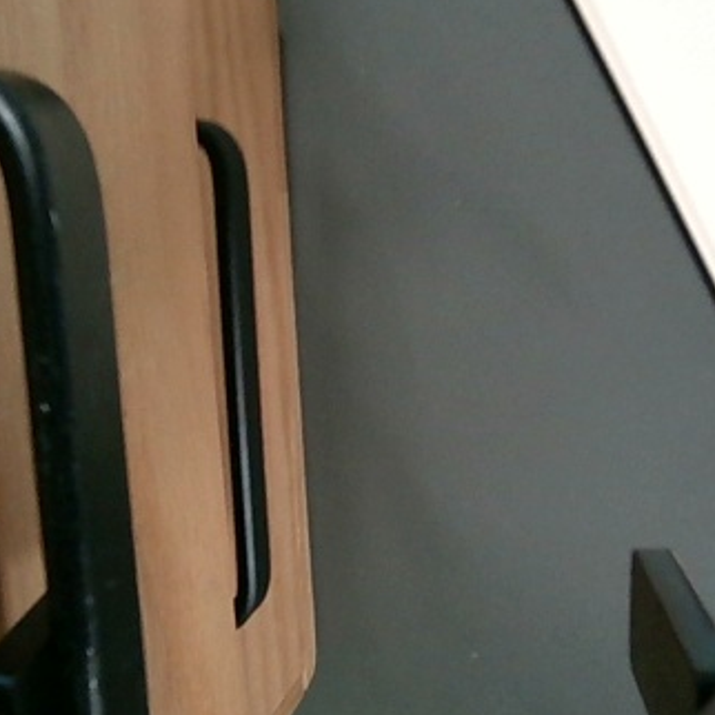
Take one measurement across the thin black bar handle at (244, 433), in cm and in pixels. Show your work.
Physical size ≈ 15.7 cm
Endpoints: (221, 128), (258, 606)
Size in pixels = √((258 - 221)² + (606 - 128)²) = 479 px
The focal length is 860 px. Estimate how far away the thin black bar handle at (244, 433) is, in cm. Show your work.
Distance = focal length × physical size / size in pixels = 860 × 15.7 / 479 = 28.2 cm
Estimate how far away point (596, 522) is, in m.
0.388
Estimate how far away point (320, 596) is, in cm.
42.3
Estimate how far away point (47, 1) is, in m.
0.179
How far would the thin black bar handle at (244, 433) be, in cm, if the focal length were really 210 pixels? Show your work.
Distance = focal length × physical size / size in pixels = 210 × 15.7 / 479 = 6.9 cm
